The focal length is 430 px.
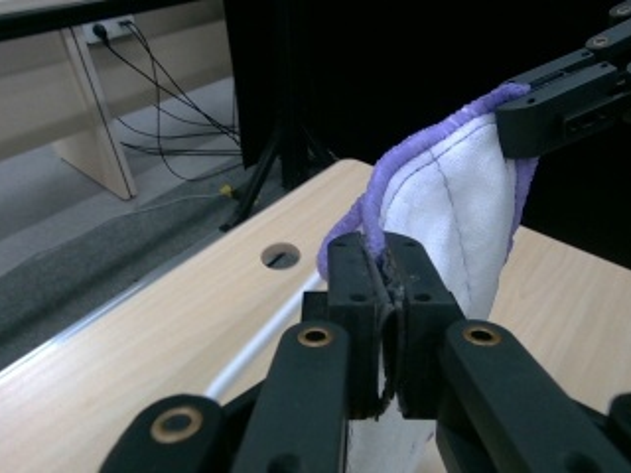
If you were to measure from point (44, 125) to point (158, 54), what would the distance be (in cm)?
45.0

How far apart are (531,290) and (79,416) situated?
1.576 ft

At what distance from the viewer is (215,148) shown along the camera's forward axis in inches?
79.53

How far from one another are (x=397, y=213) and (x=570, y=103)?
0.072 metres

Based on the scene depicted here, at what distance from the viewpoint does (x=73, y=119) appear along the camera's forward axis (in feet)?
4.817

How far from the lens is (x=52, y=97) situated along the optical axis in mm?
1389

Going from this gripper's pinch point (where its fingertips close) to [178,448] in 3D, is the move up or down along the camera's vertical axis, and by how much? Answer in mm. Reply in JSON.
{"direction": "down", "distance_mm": 18}

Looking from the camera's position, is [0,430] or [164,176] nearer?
[0,430]

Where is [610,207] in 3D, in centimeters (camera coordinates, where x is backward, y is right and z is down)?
(-94.8, 68.1, -6.6)

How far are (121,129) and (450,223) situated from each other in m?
2.260

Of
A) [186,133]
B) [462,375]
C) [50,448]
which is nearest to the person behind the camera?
[462,375]

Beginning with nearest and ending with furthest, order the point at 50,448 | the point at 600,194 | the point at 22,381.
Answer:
the point at 50,448 < the point at 22,381 < the point at 600,194

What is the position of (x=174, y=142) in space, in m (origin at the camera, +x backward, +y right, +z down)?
(-2.078, -0.669, -0.447)

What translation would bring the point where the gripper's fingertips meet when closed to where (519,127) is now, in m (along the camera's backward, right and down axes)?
(-0.034, 0.056, -0.046)

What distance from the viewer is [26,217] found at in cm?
166.3

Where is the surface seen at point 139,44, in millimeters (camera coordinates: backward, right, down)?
(-1478, -596, -653)

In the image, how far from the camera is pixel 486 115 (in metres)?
0.153

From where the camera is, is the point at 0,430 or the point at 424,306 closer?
the point at 424,306

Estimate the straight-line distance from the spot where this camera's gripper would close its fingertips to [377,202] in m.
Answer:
0.027

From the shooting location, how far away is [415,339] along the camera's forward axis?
2.94 inches

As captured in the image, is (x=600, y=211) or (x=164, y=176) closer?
(x=600, y=211)

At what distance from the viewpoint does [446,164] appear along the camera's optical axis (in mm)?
148

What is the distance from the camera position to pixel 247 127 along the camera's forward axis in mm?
1541

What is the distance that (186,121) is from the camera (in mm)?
2222

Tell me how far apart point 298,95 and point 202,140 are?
807mm

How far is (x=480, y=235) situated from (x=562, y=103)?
5.3cm

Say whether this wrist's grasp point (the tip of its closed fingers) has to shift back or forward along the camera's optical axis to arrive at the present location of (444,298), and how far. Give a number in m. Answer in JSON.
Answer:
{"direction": "back", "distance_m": 0.037}
